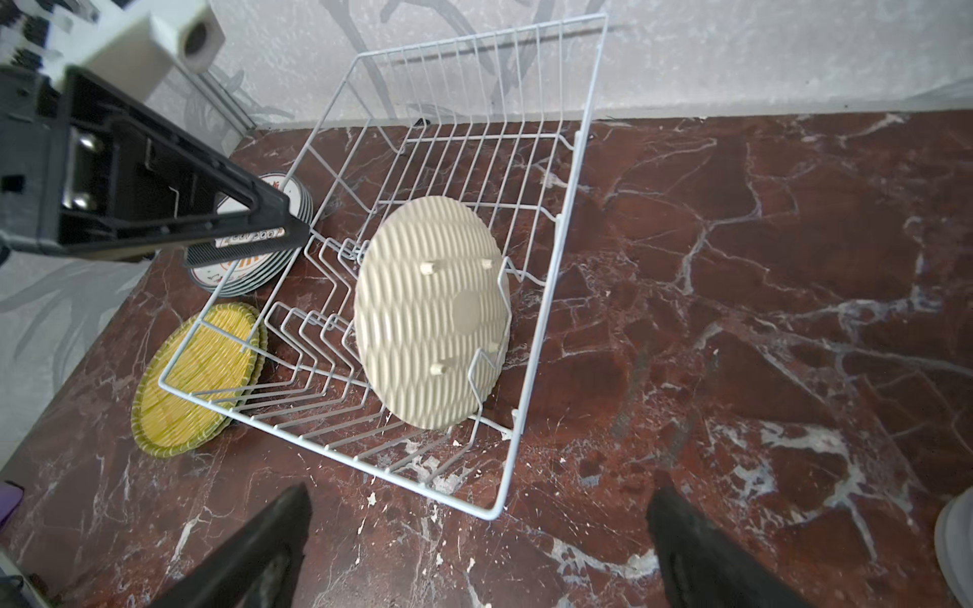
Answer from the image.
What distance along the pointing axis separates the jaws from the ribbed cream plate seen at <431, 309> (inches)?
6.4 inches
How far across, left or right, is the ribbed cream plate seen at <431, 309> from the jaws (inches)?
1.4 inches to the left
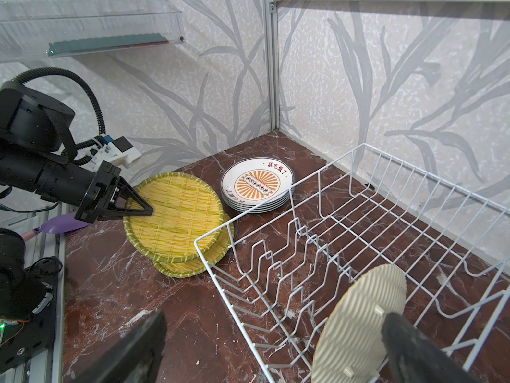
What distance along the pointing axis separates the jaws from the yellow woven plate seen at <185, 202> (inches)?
13.6 inches
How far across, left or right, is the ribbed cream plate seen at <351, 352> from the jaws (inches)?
3.3 inches to the right
